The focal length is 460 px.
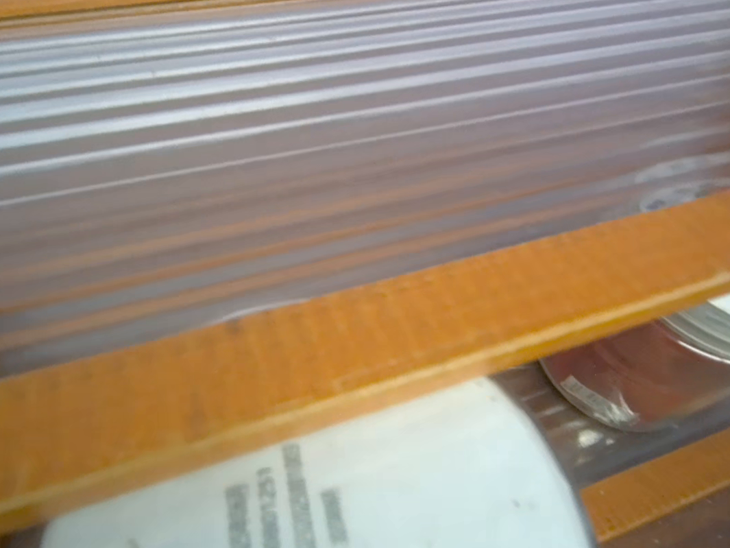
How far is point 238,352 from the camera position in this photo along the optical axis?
0.072m

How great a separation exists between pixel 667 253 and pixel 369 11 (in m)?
0.097

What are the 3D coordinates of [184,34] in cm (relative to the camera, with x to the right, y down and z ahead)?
(-4.9, -6.0, 11.8)

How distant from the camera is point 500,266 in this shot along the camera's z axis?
8.5cm

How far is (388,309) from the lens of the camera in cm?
7.9

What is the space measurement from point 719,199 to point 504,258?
50 millimetres

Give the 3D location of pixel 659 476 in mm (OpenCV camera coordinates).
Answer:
(139, 91, 240)

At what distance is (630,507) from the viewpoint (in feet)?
0.755

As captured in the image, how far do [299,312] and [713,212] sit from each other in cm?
8.4

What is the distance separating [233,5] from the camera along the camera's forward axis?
5.00 inches

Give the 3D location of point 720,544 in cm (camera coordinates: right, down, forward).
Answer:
(16.3, 11.7, 23.6)

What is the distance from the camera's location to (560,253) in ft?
0.287

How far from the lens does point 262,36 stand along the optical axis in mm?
122

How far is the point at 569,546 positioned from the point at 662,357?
144 millimetres

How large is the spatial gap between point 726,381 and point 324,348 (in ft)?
0.589

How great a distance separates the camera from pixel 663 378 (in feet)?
0.642

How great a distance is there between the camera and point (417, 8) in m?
0.139

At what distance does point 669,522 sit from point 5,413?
276mm
